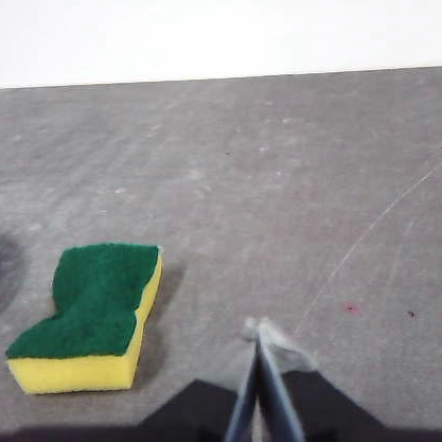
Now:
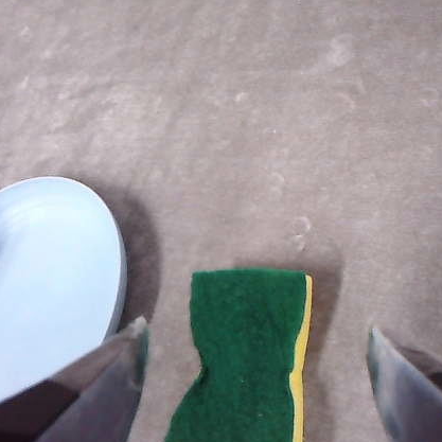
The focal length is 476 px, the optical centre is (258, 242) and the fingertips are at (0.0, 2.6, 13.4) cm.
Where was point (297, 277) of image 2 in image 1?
[152, 247]
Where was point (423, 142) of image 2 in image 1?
[247, 212]
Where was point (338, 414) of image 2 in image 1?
[170, 348]
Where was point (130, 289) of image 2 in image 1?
out of view
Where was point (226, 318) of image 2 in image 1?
[89, 268]
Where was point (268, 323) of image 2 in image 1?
[124, 273]
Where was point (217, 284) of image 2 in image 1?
[86, 251]
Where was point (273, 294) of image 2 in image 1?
[132, 255]
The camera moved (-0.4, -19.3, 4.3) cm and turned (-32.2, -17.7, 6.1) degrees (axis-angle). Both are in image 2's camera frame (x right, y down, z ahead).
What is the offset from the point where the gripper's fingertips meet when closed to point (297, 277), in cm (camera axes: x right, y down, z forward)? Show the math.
Match in image 1: (152, 247)
Lens distortion: small
With the camera's turn undone = (152, 247) rotated by (32.2, 17.7, -6.1) degrees = (285, -44)
Shift in y = -44 - 277 = -321 px
Pixels from centre = -44 - 242 = -286 px
Depth = (focal length * move down - pixels from centre * move ahead) / shift = (476 * (-19.3) - (-286) * 4.3) / (-321) = (-9186.8 - (-1229.8)) / (-321) = -7957 / (-321) = 24.8 cm
Right of the camera = (x - centre x) * depth / focal length = (297 - 258) * 24.8 / 476 = 2.0 cm
Down from the camera = (y - centre y) * depth / focal length = (277 - 242) * 24.8 / 476 = 1.8 cm
From the fingertips = (right, down, depth) - fingertips = (2.0, 1.8, 24.8) - (0.0, 2.6, 13.4) = (2.0, -0.8, 11.4) cm
Between the fingers? no
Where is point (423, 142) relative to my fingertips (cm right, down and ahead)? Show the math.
Match in image 1: (247, 212)
Lens distortion: small
With the camera's turn undone = (247, 212) rotated by (32.2, 17.7, -6.1) degrees = (396, -121)
Shift in y = -121 - 142 = -263 px
Pixels from centre = -121 - 242 = -363 px
Depth = (focal length * move down - pixels from centre * move ahead) / shift = (476 * (-19.3) - (-363) * 4.3) / (-263) = (-9186.8 - (-1560.9)) / (-263) = -7625.9 / (-263) = 29.0 cm
Right of the camera = (x - centre x) * depth / focal length = (423 - 258) * 29.0 / 476 = 10.1 cm
Down from the camera = (y - centre y) * depth / focal length = (142 - 242) * 29.0 / 476 = -6.1 cm
From the fingertips = (right, down, depth) - fingertips = (10.1, -6.1, 29.0) - (0.0, 2.6, 13.4) = (10.1, -8.7, 15.6) cm
Between the fingers? no
